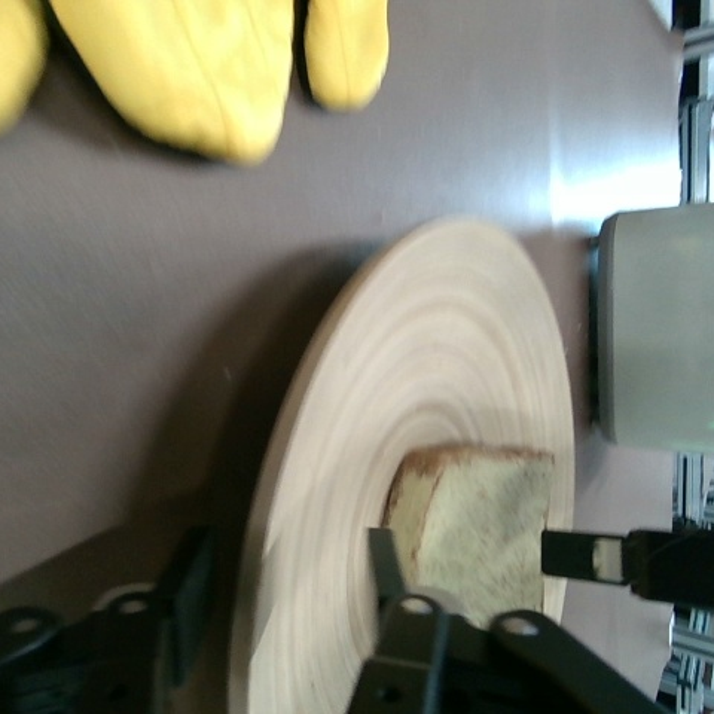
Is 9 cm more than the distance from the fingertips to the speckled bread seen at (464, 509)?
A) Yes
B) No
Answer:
B)
